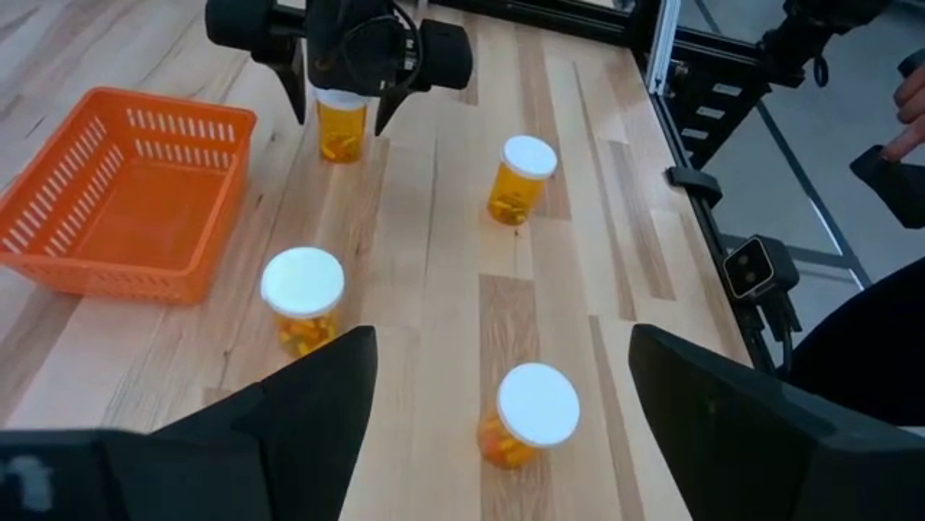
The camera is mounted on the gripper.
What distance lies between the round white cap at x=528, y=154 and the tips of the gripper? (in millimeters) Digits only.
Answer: 290
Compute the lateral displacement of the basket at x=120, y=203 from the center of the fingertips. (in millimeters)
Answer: 265 left
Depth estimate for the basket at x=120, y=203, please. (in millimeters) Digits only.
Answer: 340
